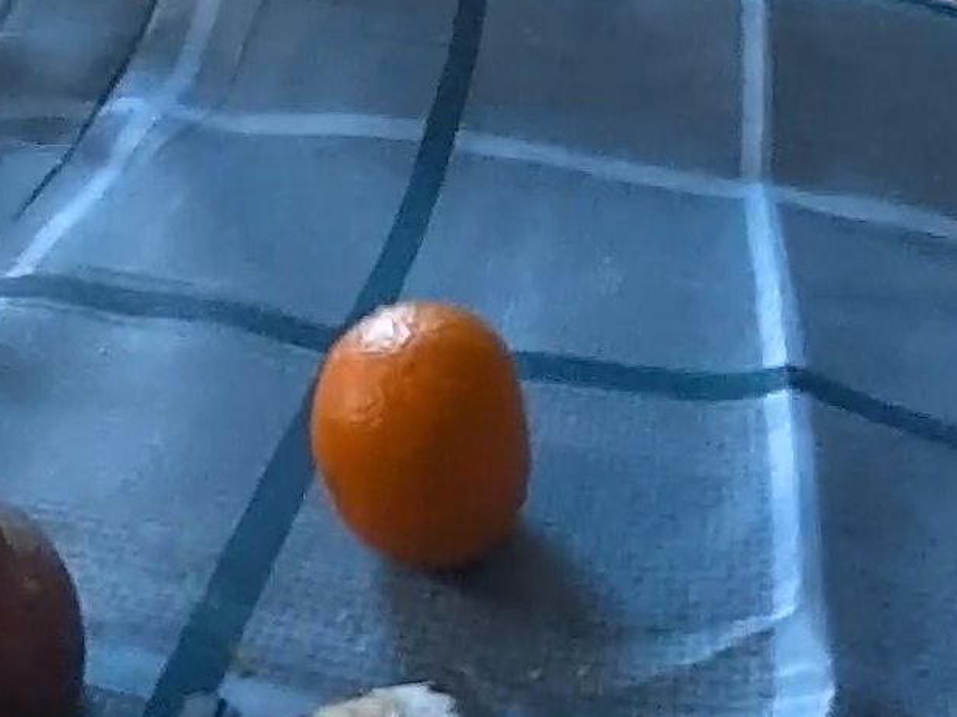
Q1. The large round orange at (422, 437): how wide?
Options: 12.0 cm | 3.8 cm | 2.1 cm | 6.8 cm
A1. 3.8 cm

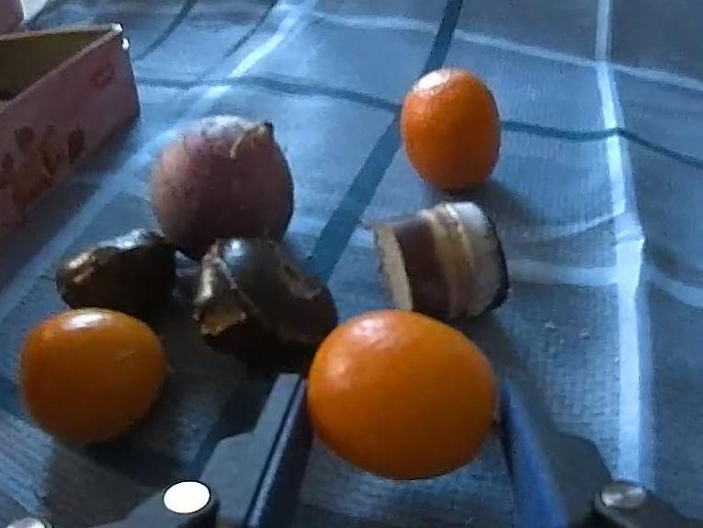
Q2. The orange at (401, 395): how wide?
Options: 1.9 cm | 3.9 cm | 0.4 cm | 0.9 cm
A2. 3.9 cm

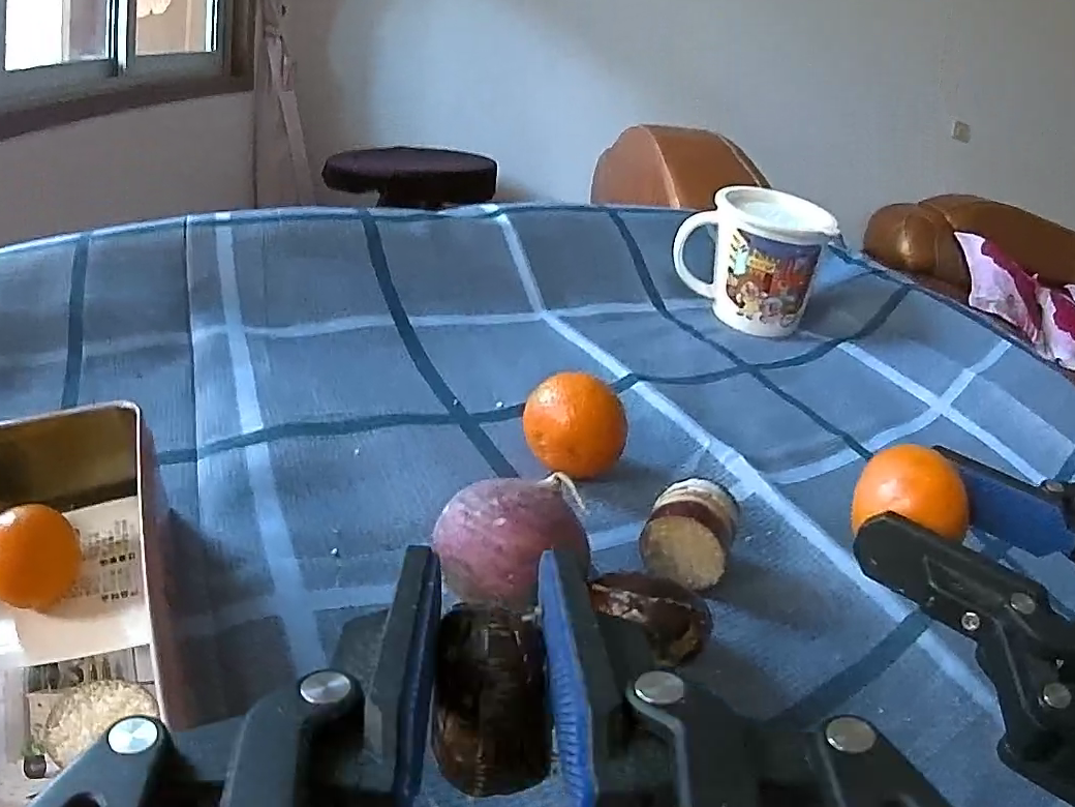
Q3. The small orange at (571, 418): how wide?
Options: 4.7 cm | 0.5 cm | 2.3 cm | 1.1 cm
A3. 4.7 cm

